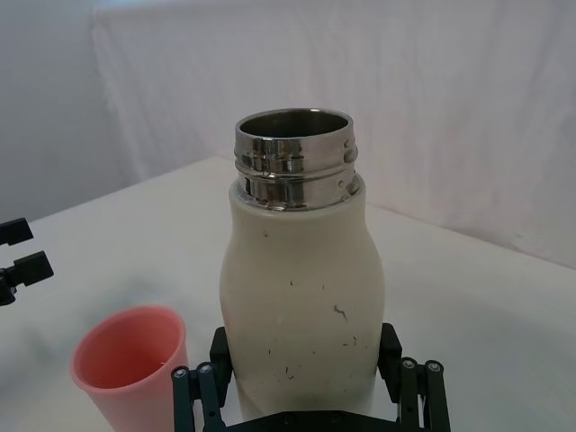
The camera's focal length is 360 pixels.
What distance separates pixel column 455, row 412 from the camera? Report lengths in mm. Tell me briefly.
Answer:
Estimated at 259 millimetres.
What distance separates pixel column 74, row 289 from the camera? Report lengths in mm. Tell me briefly.
Answer:
Estimated at 415 millimetres.
What distance separates pixel column 122, row 91 from the camera? Report lengths in mm. Tell me briefly.
Answer:
Estimated at 879 millimetres.
What distance separates pixel column 379, row 146 from the camera? Report lengths in mm. Tell me briefly.
Answer:
Estimated at 490 millimetres.
